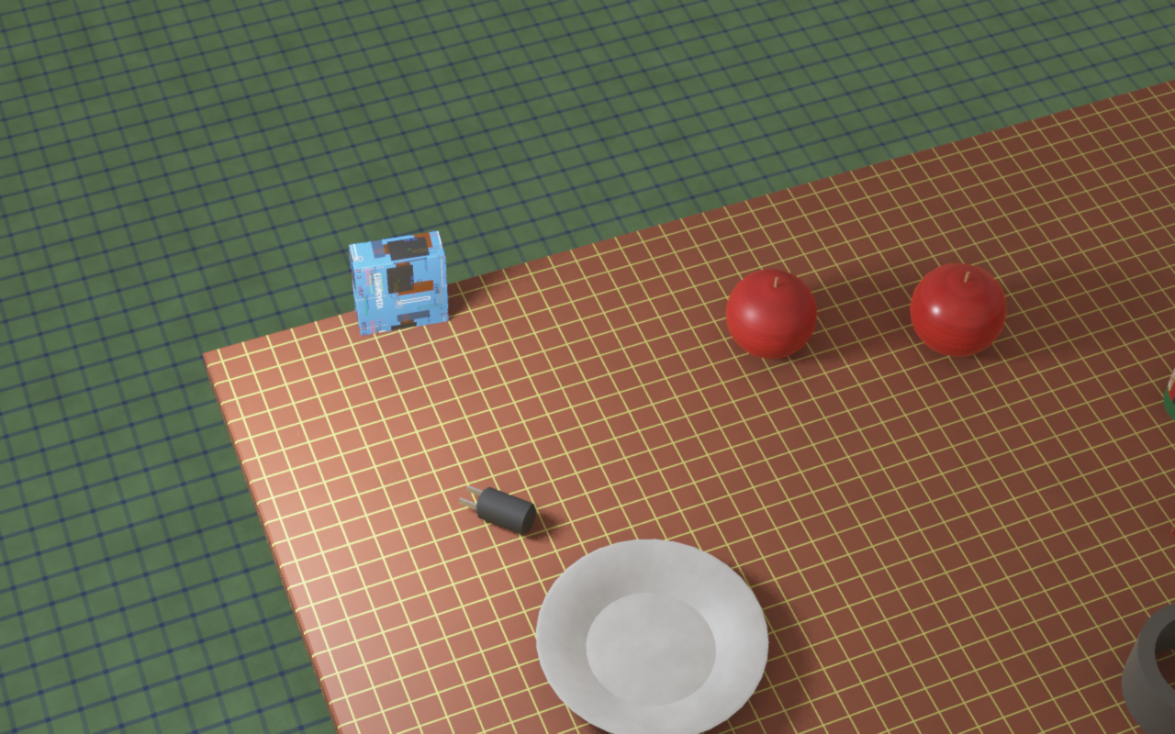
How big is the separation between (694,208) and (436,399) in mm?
1384

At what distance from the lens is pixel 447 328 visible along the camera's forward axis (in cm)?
162.4

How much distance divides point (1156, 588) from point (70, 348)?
66.53 inches

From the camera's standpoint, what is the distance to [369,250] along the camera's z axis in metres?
1.565

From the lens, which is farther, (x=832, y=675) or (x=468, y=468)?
(x=468, y=468)

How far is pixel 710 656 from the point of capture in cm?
143.1

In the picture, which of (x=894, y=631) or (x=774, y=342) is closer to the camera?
(x=894, y=631)

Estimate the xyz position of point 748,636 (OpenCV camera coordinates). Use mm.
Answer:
(117, 196, 1429)

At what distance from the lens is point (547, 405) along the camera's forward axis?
1577 mm

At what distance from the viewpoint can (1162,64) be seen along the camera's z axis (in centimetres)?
313.2

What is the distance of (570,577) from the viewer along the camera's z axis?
1.453 meters

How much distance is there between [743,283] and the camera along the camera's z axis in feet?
5.203

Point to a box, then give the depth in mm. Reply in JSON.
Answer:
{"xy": [399, 283], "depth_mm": 1577}

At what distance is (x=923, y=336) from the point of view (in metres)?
1.595

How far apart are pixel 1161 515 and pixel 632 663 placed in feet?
1.435

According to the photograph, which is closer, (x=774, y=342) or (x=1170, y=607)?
(x=1170, y=607)

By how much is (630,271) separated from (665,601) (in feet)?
1.088

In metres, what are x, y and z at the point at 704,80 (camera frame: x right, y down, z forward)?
(0.184, -0.450, 3.082)
